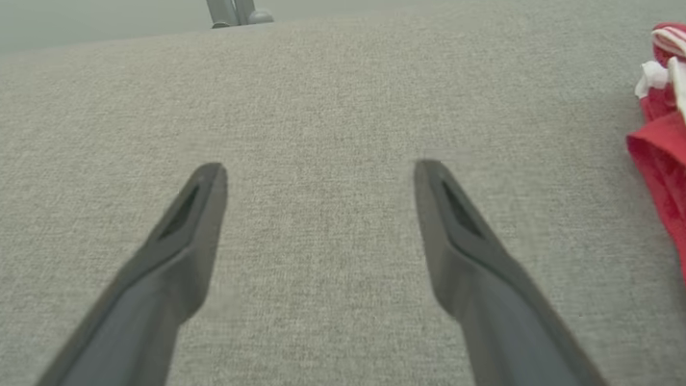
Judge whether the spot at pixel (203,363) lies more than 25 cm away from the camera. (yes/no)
No.
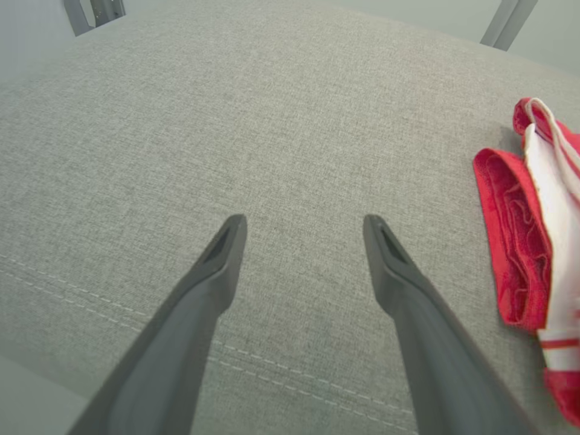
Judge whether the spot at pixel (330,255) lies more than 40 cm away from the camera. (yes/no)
No.
